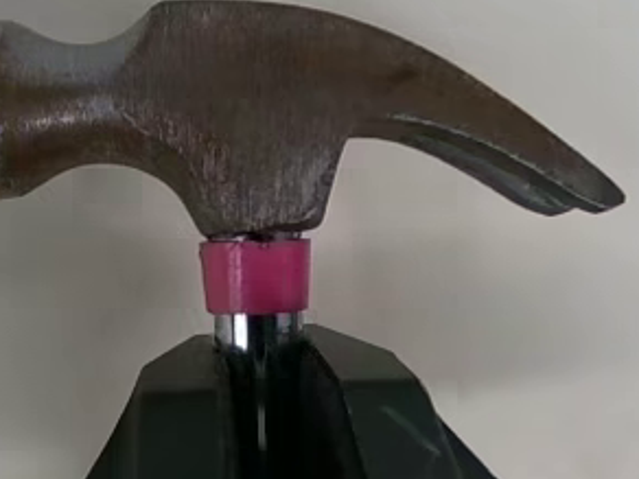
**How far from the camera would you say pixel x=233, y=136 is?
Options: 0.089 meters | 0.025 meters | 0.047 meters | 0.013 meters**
0.089 meters

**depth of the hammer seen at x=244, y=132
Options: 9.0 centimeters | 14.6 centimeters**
9.0 centimeters

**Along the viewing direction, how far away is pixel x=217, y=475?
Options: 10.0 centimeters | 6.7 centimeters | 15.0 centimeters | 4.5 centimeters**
6.7 centimeters

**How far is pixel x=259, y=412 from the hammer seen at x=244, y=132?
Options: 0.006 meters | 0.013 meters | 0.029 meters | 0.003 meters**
0.029 meters

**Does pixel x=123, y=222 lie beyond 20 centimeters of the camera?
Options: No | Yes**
No

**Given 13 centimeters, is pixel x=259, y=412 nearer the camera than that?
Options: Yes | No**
Yes

